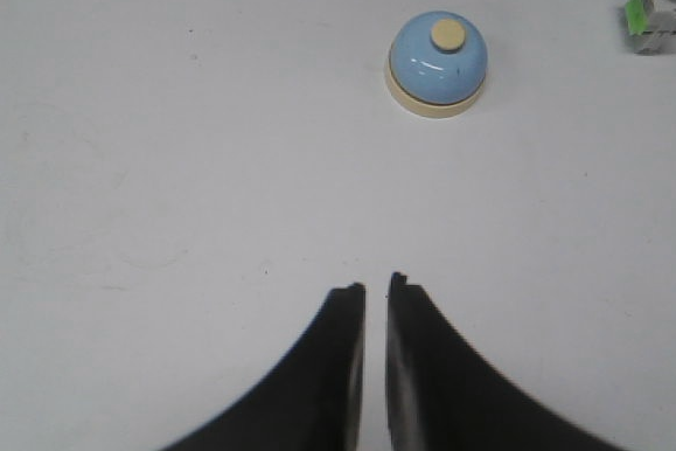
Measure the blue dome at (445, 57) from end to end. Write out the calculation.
Physical size ~ 5.7 cm
Edge pixels: (390, 57), (486, 57)
Apparent size = 486 - 390 = 96 px
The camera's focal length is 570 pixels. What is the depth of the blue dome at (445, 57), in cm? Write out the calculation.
Distance = focal length * physical size / apparent size = 570 * 5.7 / 96 = 33.8 cm
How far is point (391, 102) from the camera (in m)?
0.362
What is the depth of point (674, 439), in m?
0.301
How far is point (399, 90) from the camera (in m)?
0.350
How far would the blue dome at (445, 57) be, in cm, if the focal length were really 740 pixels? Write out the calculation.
Distance = focal length * physical size / apparent size = 740 * 5.7 / 96 = 43.9 cm
